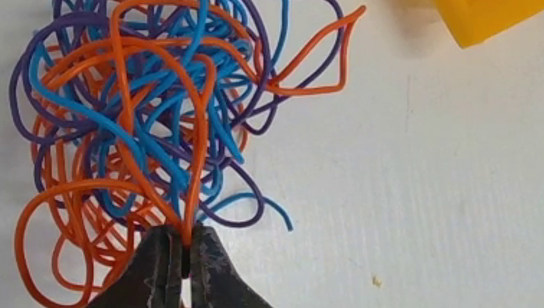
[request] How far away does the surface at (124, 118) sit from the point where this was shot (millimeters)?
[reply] 152 millimeters
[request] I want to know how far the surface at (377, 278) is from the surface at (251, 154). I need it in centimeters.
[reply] 7 centimeters
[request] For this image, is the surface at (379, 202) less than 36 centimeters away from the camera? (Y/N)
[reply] Y
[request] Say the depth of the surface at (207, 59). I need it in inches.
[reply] 7 inches
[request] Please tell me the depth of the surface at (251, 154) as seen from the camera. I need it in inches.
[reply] 10 inches
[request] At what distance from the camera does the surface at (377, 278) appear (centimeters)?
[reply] 26 centimeters
